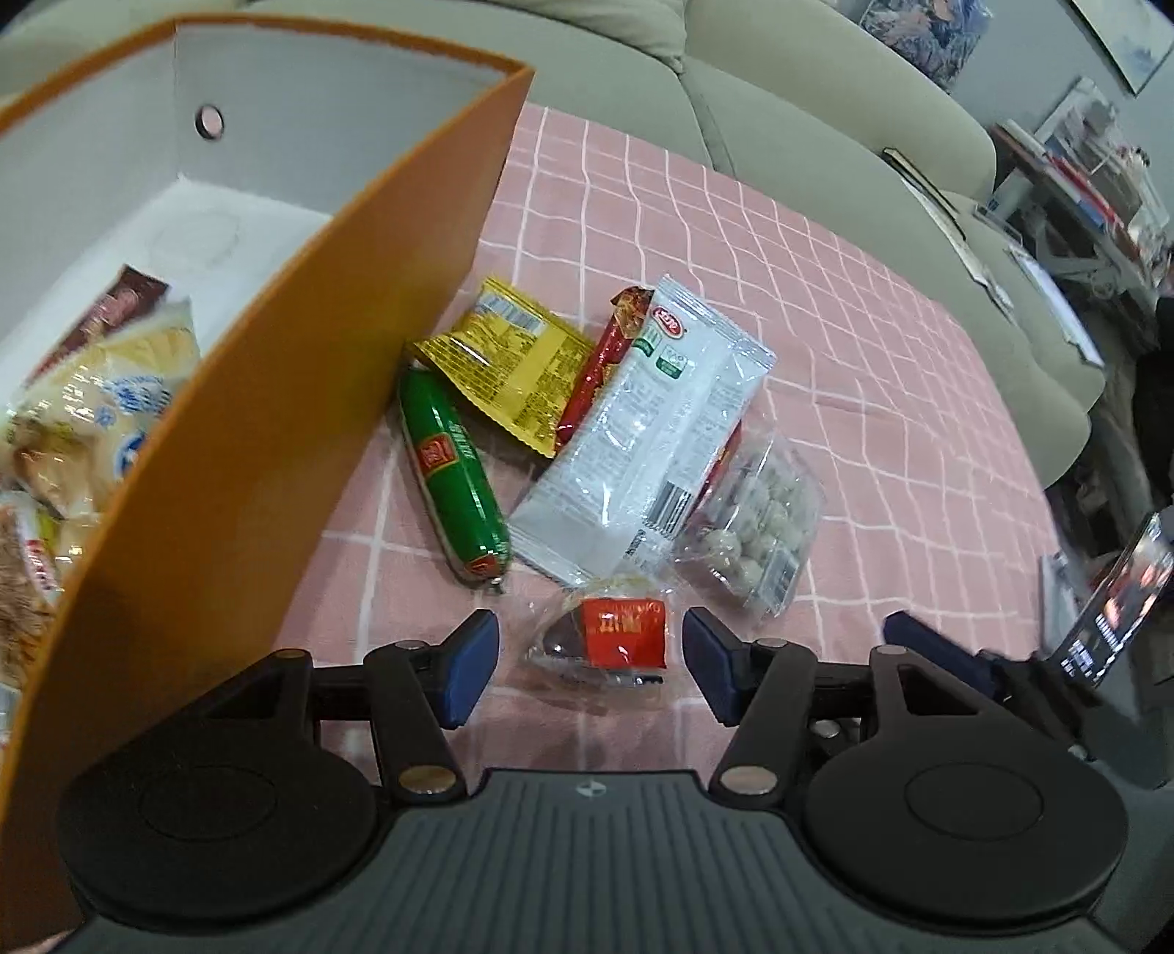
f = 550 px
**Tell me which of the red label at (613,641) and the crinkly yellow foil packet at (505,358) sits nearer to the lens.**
The red label

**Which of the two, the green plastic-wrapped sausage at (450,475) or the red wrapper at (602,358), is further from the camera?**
The red wrapper

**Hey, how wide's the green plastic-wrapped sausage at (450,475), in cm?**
2.4 centimetres

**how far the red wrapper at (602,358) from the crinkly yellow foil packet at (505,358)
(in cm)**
4.4 centimetres

